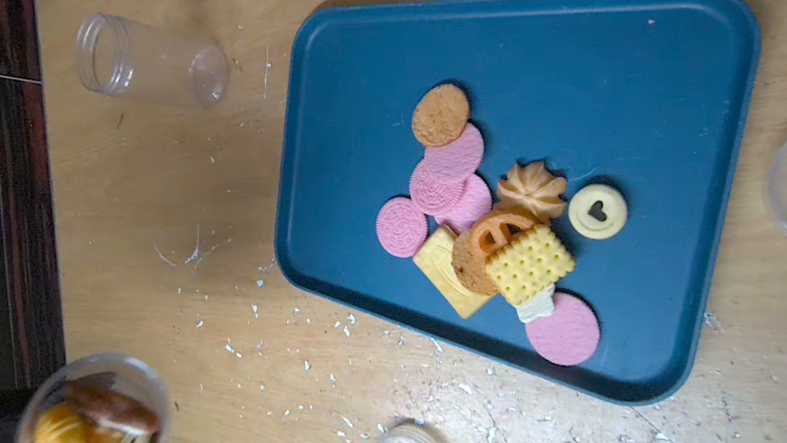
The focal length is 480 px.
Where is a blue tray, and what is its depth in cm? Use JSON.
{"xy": [607, 79], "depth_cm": 28.0}
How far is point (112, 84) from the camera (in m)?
0.391
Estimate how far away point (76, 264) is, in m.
0.674
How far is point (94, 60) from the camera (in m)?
0.397
